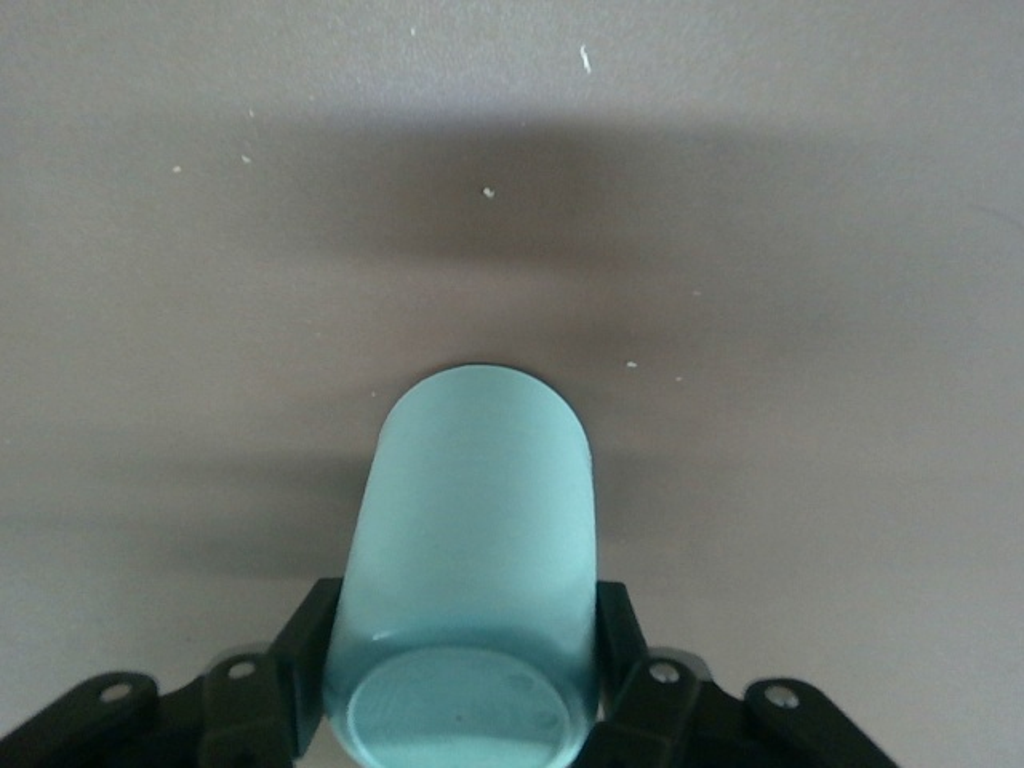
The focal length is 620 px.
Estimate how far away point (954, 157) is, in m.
0.154
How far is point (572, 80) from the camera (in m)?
0.147
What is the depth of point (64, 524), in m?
0.205
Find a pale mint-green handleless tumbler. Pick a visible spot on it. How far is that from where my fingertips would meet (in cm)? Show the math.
Where the fingertips would meet: pixel (475, 611), depth ≈ 16.4 cm
Pale mint-green handleless tumbler: pixel (464, 668), depth ≈ 11.3 cm
Ahead = object depth - fingertip depth = 11.3 - 16.4 = -5.1 cm
Right of the fingertips ≈ 0.1 cm
Down from the fingertips ≈ -0.8 cm
Straight-line distance = sqrt(ahead^2 + right^2 + down^2) = sqrt((-5.1)^2 + 0.1^2 + (-0.8)^2) = 5.2 cm
